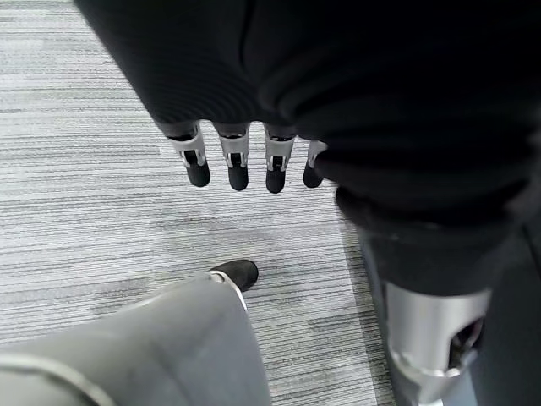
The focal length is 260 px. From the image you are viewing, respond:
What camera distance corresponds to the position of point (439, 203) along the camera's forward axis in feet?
0.172

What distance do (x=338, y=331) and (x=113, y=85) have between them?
784mm

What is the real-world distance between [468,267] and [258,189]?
0.582 metres

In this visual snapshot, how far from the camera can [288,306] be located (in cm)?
57.8

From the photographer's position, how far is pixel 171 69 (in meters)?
0.061

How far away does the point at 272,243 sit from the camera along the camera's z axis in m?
0.608

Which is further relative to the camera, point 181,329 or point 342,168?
point 181,329

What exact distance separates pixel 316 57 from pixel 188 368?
12.5 cm

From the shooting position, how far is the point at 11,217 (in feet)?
1.707

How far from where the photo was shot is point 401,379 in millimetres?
428

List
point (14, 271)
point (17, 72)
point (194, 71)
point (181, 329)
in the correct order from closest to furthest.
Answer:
1. point (194, 71)
2. point (181, 329)
3. point (14, 271)
4. point (17, 72)

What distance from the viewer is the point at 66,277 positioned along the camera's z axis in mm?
513

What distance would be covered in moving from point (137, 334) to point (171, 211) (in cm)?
51.4

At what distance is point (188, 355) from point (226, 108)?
106 mm

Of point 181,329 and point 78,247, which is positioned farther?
point 78,247

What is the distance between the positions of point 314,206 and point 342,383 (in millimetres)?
392

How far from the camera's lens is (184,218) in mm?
584

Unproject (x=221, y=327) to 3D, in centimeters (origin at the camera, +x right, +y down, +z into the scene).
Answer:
(-3.4, 6.7, 16.3)

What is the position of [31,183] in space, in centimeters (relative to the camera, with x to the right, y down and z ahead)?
(-50.7, -7.2, 54.5)

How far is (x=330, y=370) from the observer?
1.844ft

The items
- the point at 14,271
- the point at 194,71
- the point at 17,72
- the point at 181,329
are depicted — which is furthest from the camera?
the point at 17,72

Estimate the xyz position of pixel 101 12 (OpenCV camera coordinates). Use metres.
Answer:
(-0.030, -0.036, 0.045)

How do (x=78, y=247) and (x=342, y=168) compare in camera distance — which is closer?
(x=342, y=168)
